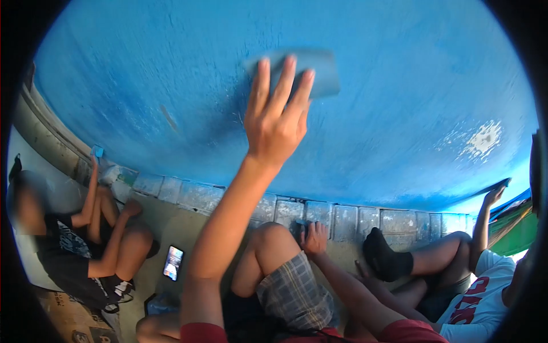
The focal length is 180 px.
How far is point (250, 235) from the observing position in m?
0.498

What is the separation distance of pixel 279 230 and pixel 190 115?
379 millimetres

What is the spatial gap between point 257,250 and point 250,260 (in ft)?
0.142

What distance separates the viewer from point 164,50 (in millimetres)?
168

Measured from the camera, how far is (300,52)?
0.166 m

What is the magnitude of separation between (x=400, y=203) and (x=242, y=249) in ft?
2.012

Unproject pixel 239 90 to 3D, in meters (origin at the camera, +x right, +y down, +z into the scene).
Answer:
(-0.055, -0.127, 0.241)

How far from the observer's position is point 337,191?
21.19 inches

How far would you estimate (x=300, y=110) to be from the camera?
205mm

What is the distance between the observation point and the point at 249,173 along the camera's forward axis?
25.4cm

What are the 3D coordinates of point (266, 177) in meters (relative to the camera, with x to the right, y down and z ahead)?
(-0.014, 0.004, 0.262)

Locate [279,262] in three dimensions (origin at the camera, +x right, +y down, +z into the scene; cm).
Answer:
(0.9, 23.7, 42.8)

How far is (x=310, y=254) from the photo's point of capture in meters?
0.512

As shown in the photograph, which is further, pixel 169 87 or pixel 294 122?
pixel 169 87

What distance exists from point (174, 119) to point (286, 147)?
27.0cm

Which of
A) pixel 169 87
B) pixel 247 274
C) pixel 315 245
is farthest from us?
pixel 315 245

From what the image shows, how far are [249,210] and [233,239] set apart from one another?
0.187ft

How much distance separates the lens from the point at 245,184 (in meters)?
0.254

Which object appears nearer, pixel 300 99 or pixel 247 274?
pixel 300 99

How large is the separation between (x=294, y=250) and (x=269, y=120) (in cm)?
38.3

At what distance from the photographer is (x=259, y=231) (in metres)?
0.493

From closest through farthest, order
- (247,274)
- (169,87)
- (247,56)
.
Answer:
(247,56)
(169,87)
(247,274)
